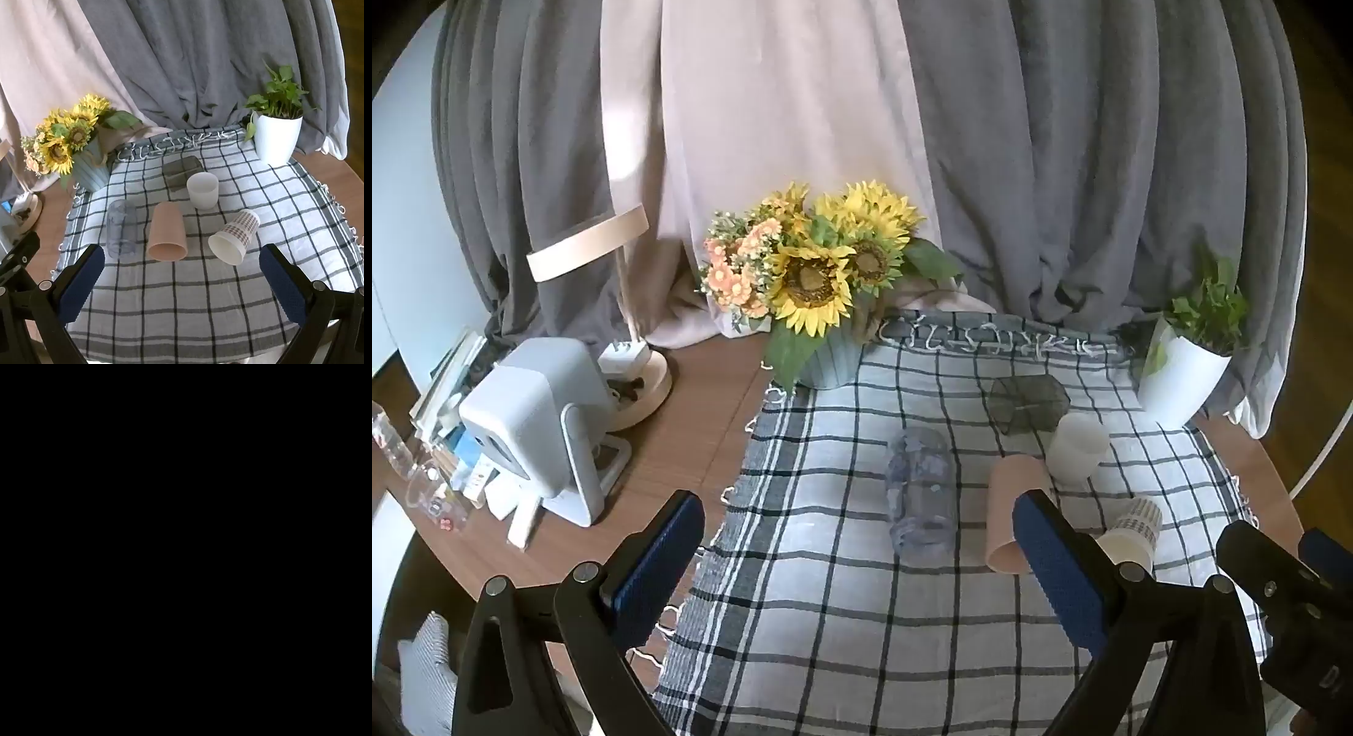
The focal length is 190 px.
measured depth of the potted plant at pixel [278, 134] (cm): 41.1
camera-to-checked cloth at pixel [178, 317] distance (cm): 26.0
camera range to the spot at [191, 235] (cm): 38.0
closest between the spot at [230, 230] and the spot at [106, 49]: spot at [230, 230]
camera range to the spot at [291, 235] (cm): 32.9
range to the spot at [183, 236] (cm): 33.0
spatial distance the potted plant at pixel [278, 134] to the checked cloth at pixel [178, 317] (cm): 45.1
